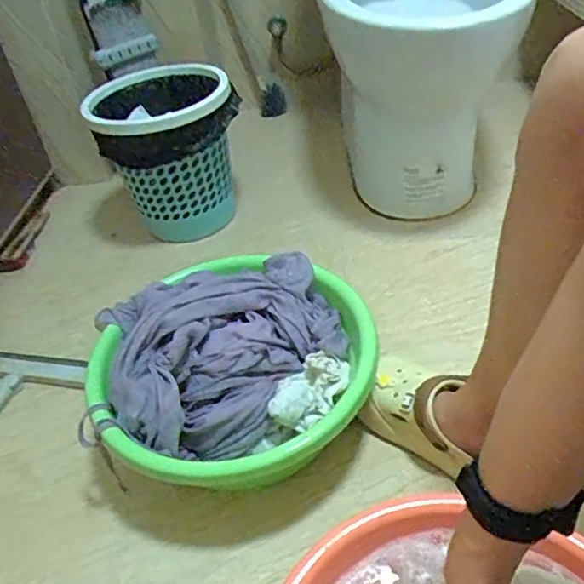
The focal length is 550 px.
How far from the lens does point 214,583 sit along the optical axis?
61.0 cm

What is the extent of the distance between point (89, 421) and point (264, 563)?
255mm

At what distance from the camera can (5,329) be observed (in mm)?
979

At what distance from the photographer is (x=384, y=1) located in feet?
3.34

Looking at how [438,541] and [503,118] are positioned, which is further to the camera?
[503,118]

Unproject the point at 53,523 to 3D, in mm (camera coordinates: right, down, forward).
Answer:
(-299, 289, 692)

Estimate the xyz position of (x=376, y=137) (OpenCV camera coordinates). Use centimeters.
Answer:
(17.2, -31.3, 112.1)

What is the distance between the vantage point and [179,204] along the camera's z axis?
39.93 inches

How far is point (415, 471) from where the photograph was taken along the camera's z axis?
2.222ft

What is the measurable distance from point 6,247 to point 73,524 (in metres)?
0.61

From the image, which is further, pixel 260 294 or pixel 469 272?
pixel 469 272

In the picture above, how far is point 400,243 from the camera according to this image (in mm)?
1013

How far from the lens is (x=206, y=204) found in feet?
3.46

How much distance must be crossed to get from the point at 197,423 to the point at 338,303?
0.809 feet

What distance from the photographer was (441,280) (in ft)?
3.07

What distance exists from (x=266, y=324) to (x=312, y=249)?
1.198 feet

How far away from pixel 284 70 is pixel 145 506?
45.37 inches

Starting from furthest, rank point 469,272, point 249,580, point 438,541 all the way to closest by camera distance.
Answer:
point 469,272 → point 249,580 → point 438,541

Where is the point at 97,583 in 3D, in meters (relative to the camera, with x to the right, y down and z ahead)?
(-0.222, 0.333, 0.632)

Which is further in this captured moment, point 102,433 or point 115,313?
point 115,313

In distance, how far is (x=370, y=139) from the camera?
1.12 m

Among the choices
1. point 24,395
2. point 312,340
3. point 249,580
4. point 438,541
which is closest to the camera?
point 438,541

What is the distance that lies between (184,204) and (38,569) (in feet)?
2.04
